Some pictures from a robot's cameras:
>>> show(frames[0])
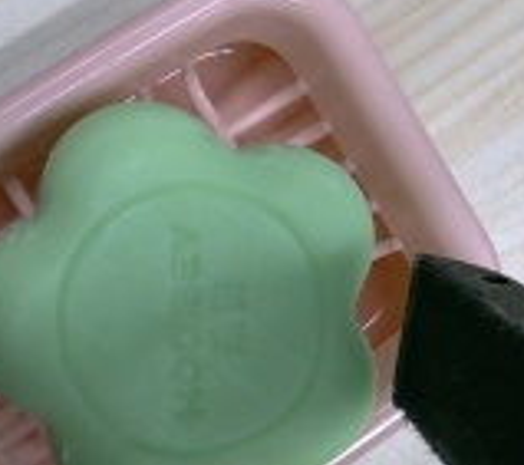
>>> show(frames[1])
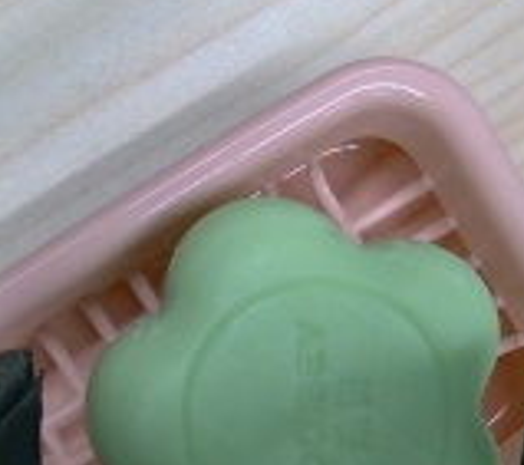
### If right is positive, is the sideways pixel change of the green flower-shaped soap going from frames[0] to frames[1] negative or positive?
positive

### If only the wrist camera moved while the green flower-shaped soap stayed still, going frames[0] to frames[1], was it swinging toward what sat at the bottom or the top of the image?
the top

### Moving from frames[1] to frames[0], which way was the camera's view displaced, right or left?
right

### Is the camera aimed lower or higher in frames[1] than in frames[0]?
higher

